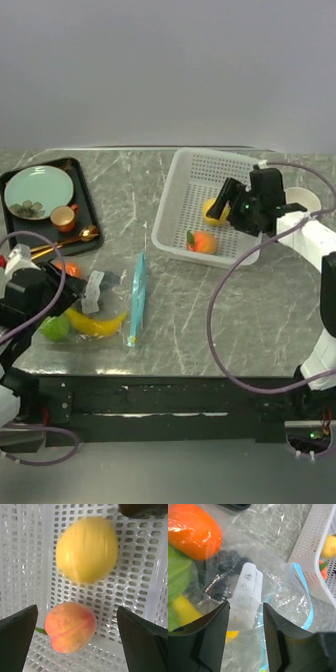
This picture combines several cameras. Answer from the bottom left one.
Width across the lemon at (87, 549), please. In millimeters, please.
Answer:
74 mm
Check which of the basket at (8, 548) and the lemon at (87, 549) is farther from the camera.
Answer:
the basket
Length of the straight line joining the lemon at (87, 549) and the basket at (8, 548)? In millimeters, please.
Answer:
136 mm
